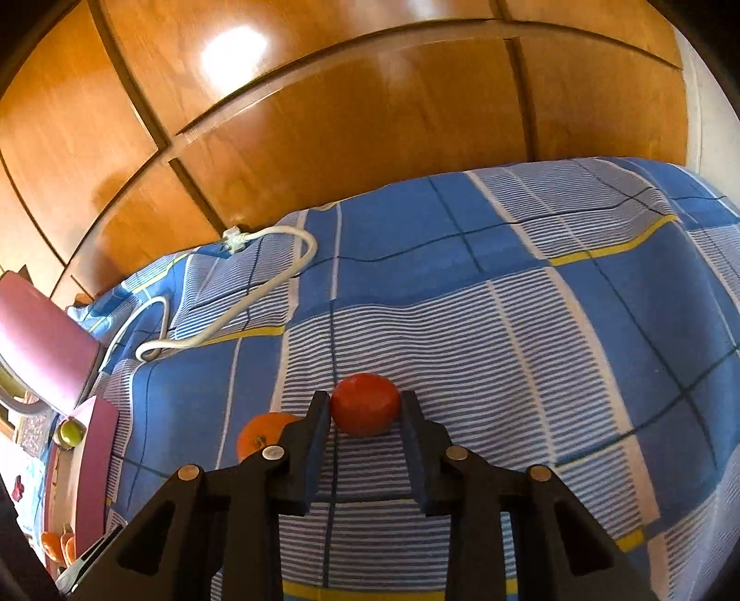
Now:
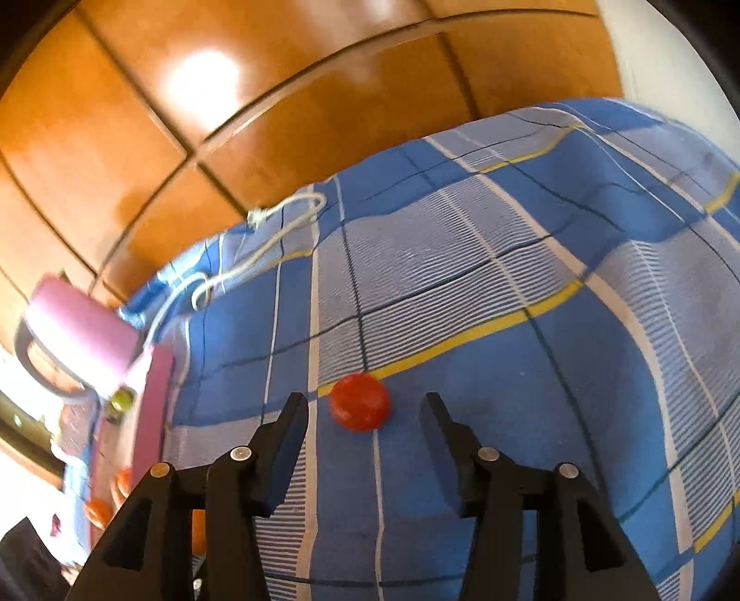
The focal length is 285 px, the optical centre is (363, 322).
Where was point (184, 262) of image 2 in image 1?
[149, 275]
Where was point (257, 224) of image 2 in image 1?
[233, 249]
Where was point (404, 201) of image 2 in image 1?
[432, 286]
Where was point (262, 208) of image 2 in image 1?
[240, 230]
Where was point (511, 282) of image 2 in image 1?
hidden
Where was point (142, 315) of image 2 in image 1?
[109, 319]
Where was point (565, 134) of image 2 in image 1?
[659, 226]
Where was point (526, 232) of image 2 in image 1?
[605, 416]
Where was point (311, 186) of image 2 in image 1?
[304, 213]
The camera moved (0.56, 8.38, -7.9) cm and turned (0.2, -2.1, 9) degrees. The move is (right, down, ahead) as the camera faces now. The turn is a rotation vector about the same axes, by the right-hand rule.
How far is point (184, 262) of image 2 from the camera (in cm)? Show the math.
Match in image 1: (149, 275)
Lens distortion: too large to triangulate
Estimated depth ≈ 42.4 cm
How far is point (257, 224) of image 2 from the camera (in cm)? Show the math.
Match in image 1: (233, 249)
Lens distortion: too large to triangulate
Estimated depth ≈ 39.0 cm
